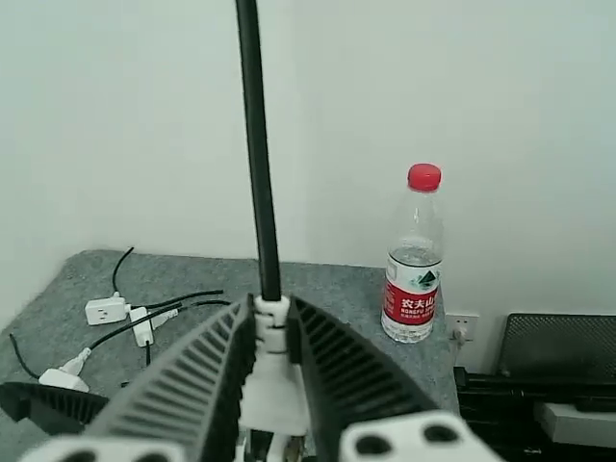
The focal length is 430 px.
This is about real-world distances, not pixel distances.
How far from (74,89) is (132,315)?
295 millimetres

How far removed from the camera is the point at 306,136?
0.57 metres

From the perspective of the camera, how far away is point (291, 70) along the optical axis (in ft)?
1.74

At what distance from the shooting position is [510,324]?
73.0cm

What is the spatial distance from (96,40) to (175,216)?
24.9cm

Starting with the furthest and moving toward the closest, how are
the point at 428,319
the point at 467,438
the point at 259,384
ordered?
the point at 428,319, the point at 259,384, the point at 467,438

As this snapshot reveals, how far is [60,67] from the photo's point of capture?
1.767ft

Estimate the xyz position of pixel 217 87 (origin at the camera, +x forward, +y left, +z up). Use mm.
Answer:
(540, 110, 180)

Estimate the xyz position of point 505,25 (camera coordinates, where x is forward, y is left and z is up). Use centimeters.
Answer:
(48.8, -22.4, 23.2)

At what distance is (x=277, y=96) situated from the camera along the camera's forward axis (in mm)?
548

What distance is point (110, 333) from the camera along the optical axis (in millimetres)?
528

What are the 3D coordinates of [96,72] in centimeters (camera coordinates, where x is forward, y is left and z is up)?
(54.0, 25.8, 19.8)

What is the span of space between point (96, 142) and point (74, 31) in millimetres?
142

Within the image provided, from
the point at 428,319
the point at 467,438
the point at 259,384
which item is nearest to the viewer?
the point at 467,438

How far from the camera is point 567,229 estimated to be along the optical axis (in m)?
0.63

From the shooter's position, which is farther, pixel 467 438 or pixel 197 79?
pixel 197 79

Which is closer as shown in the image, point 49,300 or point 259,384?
point 259,384

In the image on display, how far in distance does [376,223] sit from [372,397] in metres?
0.57

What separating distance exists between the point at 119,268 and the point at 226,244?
6.17 inches

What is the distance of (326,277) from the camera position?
61.8cm

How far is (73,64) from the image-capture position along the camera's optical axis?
53.5 centimetres

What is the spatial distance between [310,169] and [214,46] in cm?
19.5
